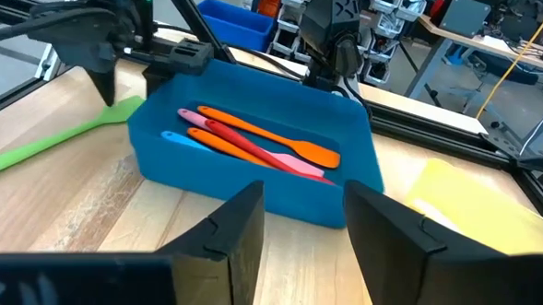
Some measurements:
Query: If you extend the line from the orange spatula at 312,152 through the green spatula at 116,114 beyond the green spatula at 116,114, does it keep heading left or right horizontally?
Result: Left.
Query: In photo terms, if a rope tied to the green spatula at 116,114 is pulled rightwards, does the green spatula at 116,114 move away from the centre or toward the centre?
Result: Toward the centre.
